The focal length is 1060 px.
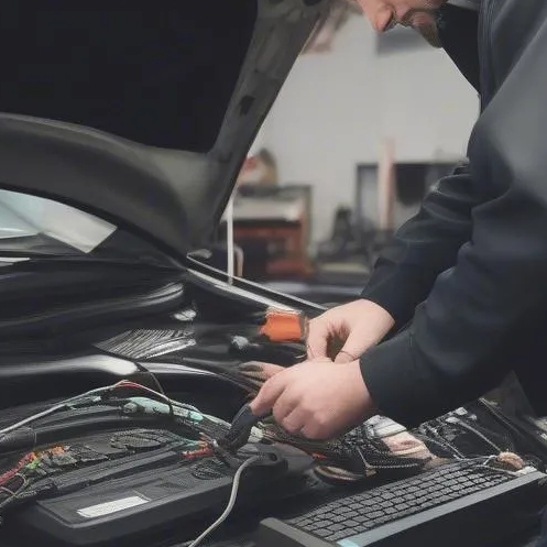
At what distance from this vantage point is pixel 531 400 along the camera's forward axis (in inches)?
43.2

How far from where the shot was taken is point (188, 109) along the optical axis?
1.85 metres

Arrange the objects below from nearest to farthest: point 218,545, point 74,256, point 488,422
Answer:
1. point 218,545
2. point 488,422
3. point 74,256

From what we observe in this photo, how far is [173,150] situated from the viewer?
189cm

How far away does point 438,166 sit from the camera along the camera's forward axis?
546 centimetres

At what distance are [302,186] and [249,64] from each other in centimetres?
416

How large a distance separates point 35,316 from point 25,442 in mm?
508

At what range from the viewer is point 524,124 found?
88 centimetres

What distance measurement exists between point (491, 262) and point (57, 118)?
3.39ft

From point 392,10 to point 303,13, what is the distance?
63 centimetres

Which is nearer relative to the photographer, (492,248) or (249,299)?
(492,248)

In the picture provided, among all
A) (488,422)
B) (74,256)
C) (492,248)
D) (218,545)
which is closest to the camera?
(492,248)

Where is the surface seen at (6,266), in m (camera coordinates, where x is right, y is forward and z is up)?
(-0.46, 1.82, 0.01)

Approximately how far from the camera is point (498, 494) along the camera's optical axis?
1259 mm

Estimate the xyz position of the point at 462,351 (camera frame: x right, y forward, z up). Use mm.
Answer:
(167, 944, -69)

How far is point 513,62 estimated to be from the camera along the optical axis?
0.95 metres

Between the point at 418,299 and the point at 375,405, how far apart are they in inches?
14.5

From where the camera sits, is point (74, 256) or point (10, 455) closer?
point (10, 455)

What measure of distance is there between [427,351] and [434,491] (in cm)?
36

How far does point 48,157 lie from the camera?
70.6 inches

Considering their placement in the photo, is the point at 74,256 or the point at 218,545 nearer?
the point at 218,545

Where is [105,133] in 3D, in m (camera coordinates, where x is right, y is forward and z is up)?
(-0.29, 1.80, 0.24)

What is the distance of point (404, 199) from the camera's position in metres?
5.64
